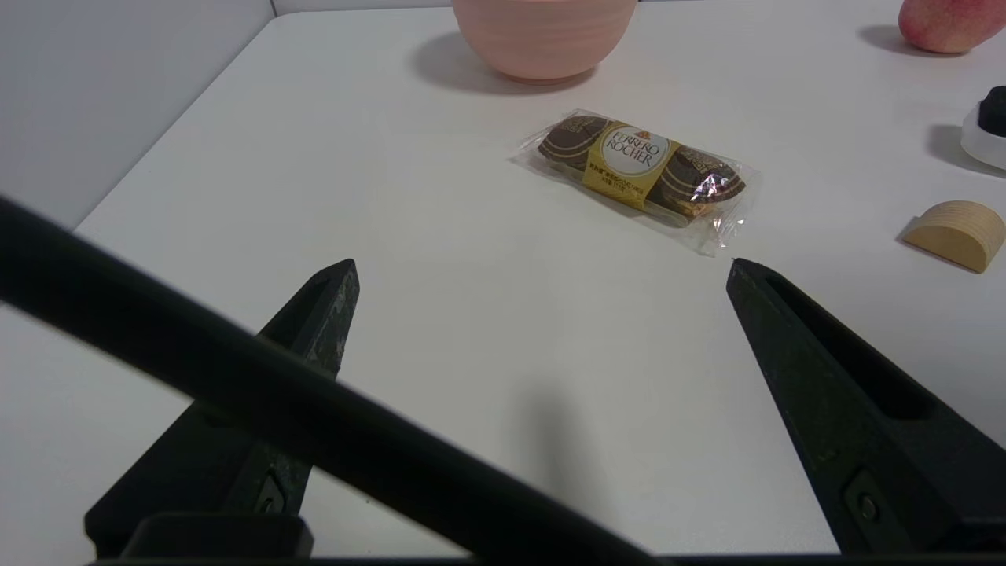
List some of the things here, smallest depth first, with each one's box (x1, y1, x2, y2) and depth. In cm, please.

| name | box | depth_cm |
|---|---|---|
| wooden half-cylinder block | [902, 200, 1006, 273] | 23.5 |
| Ferrero Rocher chocolate pack | [525, 111, 758, 255] | 25.7 |
| pink bowl | [453, 0, 637, 83] | 35.4 |

